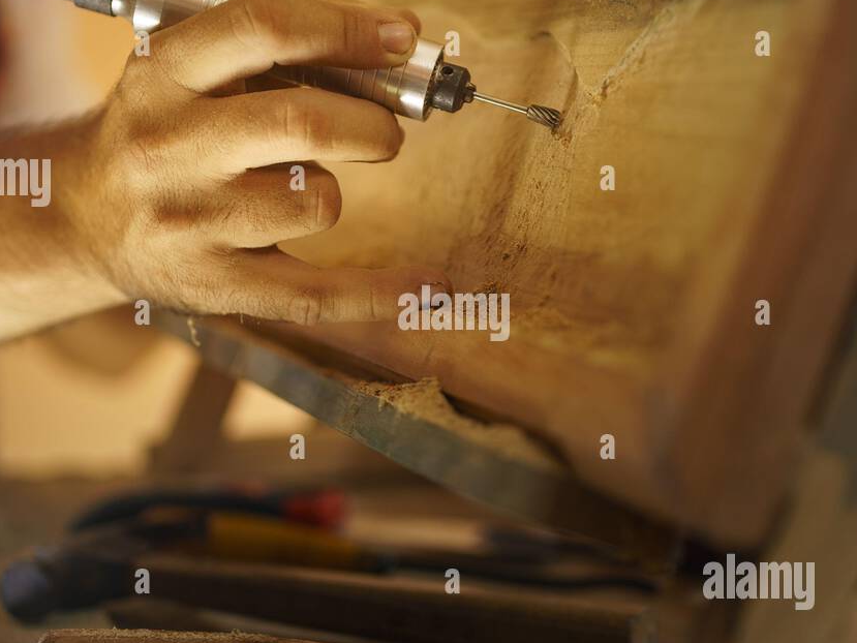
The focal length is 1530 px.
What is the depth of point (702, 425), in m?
0.410
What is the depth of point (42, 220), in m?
0.627
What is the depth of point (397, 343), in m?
0.553
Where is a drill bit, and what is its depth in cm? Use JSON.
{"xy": [525, 110], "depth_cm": 54.9}
